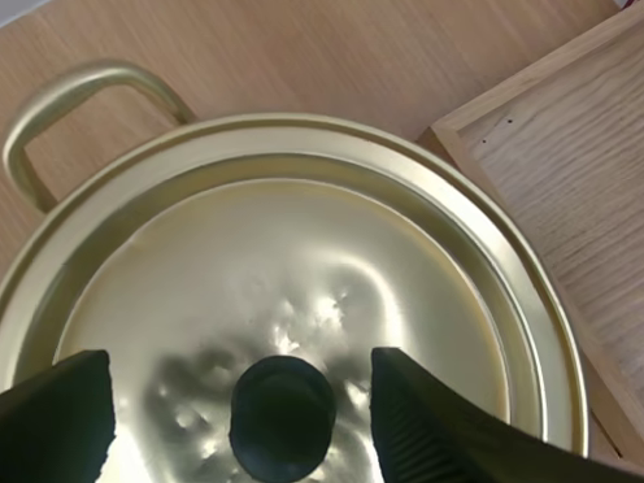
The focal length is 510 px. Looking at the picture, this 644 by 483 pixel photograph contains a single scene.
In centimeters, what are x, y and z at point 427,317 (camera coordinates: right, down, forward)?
(3.1, 2.2, 14.9)

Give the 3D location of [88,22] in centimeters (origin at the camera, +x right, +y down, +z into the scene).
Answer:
(-10.9, -10.2, 22.8)

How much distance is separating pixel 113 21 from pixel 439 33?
15.3 centimetres

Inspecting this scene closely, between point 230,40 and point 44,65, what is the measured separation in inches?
3.38

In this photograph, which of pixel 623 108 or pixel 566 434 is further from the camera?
pixel 623 108

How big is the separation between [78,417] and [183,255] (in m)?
0.06

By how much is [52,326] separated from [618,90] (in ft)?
0.82

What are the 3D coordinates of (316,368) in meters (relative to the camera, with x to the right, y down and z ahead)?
(-0.002, 0.034, 0.137)

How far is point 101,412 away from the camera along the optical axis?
0.11 m

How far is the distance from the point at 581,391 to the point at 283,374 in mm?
88

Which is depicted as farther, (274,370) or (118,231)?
(118,231)

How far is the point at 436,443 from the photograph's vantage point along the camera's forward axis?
81mm

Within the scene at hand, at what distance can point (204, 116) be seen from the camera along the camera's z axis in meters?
0.23

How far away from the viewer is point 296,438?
11.5 cm

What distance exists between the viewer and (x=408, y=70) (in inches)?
9.33

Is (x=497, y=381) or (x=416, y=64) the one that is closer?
(x=497, y=381)

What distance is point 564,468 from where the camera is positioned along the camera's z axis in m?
0.07

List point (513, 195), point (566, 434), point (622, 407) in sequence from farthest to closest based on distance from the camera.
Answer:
point (513, 195) > point (622, 407) > point (566, 434)

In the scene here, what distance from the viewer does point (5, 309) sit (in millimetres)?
137

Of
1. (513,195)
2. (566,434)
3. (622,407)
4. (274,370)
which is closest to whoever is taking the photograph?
(274,370)

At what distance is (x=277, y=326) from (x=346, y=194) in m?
0.05

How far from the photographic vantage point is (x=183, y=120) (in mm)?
154

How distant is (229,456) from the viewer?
0.440ft
